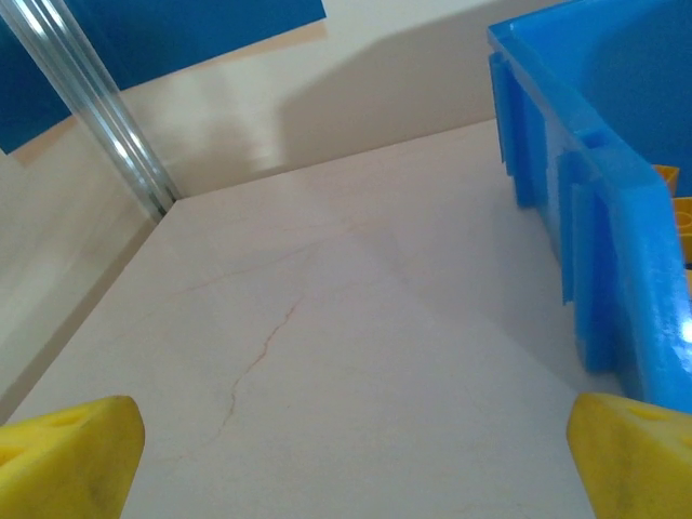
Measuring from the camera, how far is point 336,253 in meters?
0.32

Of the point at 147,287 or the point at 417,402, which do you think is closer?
the point at 417,402

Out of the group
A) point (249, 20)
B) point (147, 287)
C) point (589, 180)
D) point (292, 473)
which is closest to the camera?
point (589, 180)

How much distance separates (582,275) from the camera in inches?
5.96

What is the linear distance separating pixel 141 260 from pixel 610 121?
41.8cm

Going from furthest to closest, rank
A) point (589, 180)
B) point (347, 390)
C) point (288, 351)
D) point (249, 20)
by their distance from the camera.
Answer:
point (249, 20) > point (288, 351) > point (347, 390) > point (589, 180)

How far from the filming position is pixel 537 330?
21.4 cm

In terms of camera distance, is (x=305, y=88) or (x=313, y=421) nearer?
(x=313, y=421)

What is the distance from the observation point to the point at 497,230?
28.3 centimetres

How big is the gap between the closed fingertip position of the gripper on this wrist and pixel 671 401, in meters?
0.08

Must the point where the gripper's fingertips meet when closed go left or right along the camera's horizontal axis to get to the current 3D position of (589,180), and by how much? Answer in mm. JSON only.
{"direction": "right", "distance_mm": 72}

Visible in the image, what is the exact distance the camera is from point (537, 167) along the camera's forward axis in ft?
0.82

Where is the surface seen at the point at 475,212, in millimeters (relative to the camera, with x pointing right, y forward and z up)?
(93, 307, 34)

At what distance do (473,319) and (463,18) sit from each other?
0.32 m

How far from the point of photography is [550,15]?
24.1 centimetres

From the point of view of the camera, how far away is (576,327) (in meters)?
0.17

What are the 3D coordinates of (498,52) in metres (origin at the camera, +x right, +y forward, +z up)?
(0.085, 0.236, 0.115)

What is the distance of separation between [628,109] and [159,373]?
0.35m

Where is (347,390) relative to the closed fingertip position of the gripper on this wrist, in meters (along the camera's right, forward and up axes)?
(-0.001, 0.129, -0.034)

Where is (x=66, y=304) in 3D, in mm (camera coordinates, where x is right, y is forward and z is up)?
(-272, 410, -44)

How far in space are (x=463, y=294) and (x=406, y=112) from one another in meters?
0.28

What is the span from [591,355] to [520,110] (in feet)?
0.46

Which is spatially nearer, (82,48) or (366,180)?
(366,180)

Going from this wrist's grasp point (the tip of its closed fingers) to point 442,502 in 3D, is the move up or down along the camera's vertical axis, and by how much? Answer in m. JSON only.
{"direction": "down", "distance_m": 0.061}

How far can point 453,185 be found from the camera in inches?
13.56

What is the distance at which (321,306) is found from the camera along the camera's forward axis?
0.922ft

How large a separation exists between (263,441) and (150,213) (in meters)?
0.41
